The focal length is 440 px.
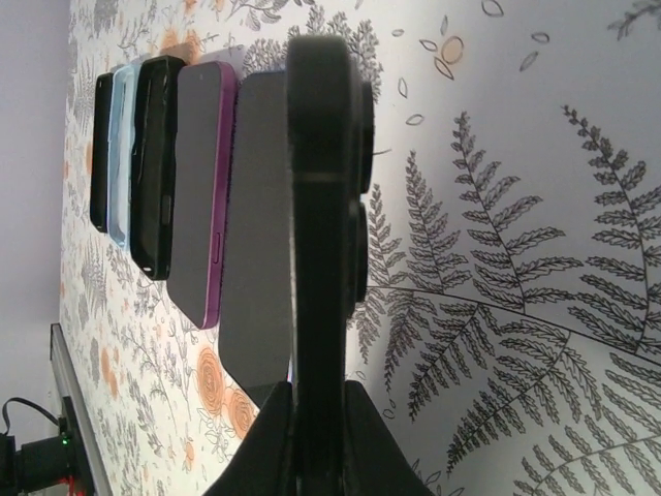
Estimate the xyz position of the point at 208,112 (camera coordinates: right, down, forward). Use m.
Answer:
(-0.065, -0.072, 0.234)

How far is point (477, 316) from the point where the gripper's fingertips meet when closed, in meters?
0.052

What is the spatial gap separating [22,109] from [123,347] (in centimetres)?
50.4

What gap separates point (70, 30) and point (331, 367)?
2.511ft

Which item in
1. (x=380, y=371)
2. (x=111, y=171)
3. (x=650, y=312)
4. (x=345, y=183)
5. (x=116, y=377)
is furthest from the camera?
(x=116, y=377)

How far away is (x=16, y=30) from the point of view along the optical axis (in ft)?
2.131

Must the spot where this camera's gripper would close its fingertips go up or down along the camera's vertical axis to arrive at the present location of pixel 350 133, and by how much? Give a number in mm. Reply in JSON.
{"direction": "up", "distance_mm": 49}

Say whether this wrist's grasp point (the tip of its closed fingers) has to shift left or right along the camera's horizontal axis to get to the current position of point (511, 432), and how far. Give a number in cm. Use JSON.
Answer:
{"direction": "right", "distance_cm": 4.8}

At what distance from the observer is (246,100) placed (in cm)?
20.2

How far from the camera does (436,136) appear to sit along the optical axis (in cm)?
13.2

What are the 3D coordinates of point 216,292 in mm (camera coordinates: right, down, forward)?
(-63, 25, 242)

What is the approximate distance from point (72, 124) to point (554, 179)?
69.0cm

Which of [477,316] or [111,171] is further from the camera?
[111,171]

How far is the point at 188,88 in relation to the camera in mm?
257

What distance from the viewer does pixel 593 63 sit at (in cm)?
9.9

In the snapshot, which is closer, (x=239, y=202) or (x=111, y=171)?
(x=239, y=202)

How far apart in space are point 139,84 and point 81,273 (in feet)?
1.231

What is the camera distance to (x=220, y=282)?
24.0 centimetres

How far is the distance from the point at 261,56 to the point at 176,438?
259 millimetres

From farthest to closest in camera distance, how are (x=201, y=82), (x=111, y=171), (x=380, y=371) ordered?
(x=111, y=171) → (x=201, y=82) → (x=380, y=371)

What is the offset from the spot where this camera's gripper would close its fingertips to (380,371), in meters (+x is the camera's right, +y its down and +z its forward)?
(0.018, 0.007, 0.057)

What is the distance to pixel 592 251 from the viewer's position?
10.0cm

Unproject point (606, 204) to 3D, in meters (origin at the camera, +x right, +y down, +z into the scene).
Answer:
(0.060, -0.009, 0.097)

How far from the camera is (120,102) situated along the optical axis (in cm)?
38.3

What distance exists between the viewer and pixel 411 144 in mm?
140

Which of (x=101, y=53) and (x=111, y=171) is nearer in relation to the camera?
(x=111, y=171)

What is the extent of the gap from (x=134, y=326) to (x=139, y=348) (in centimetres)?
2.3
